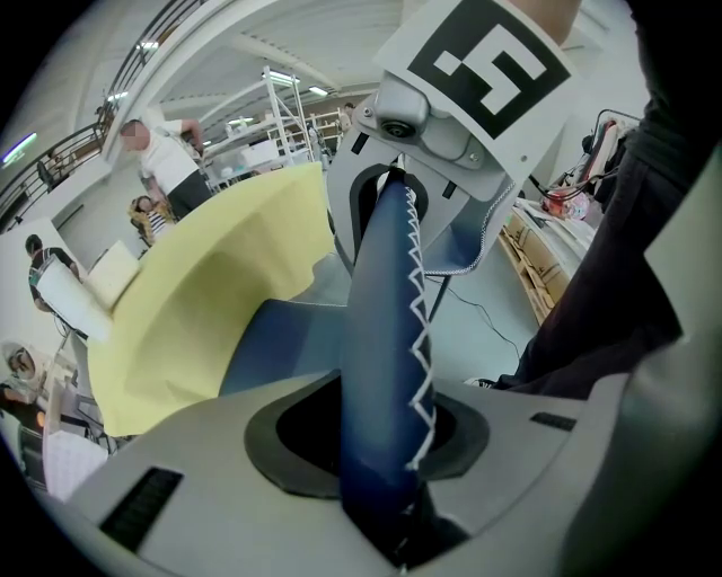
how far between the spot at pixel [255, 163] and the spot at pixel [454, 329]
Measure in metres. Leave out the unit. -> 2.416
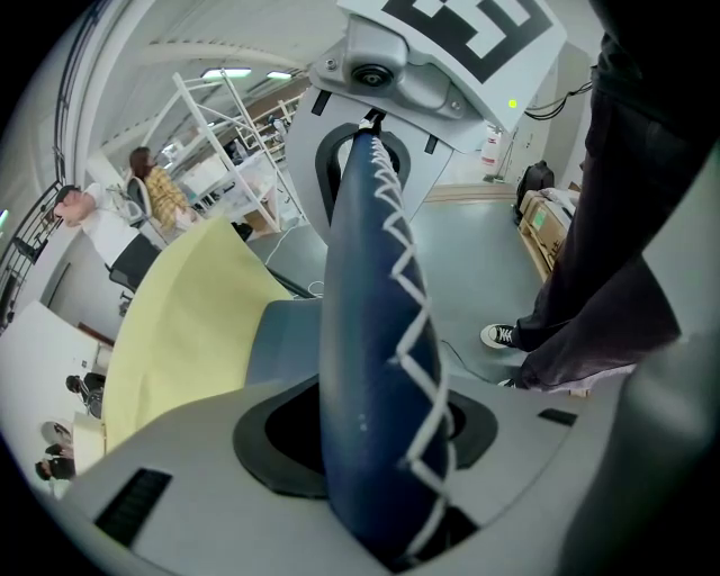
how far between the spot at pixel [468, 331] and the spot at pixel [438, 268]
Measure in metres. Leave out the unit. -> 0.405
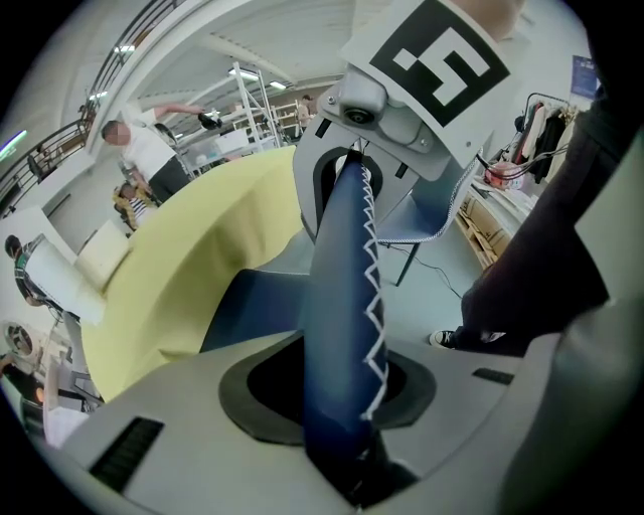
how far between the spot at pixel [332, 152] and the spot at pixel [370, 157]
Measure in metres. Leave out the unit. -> 0.030
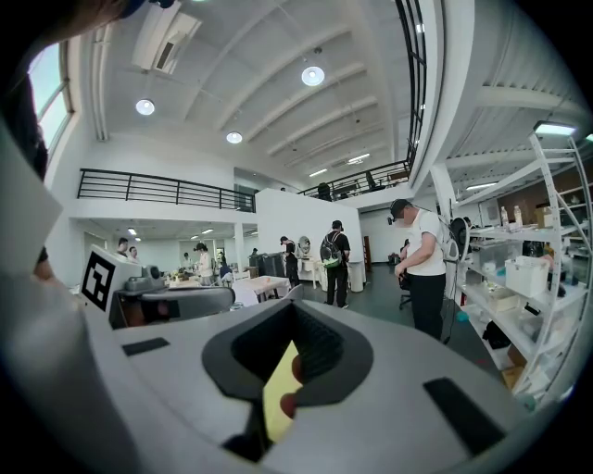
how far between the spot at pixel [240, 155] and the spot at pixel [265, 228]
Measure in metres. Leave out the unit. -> 3.606
